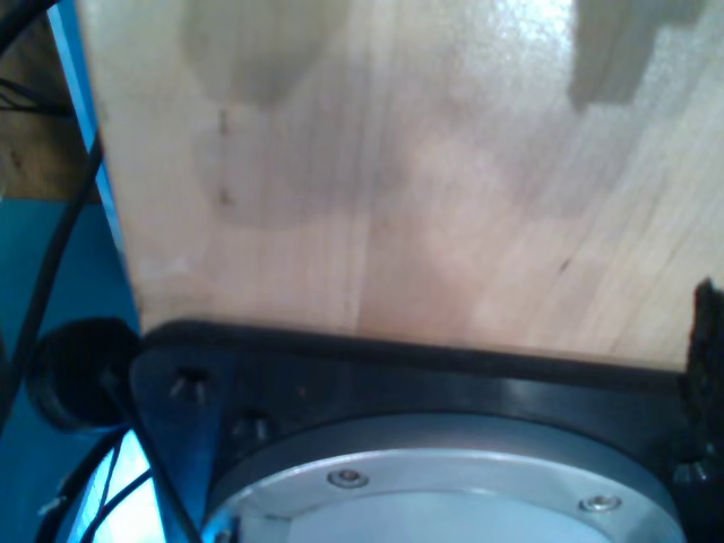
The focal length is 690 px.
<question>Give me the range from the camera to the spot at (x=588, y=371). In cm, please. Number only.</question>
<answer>13.7</answer>
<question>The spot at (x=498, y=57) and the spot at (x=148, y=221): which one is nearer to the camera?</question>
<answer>spot at (x=498, y=57)</answer>
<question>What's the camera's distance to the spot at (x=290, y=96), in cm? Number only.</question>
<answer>10.1</answer>
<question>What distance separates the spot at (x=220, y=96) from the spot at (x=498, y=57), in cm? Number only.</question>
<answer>4.0</answer>
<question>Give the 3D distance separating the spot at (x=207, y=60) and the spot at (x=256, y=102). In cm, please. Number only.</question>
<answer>0.9</answer>
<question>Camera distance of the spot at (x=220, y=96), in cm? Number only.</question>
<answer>10.2</answer>
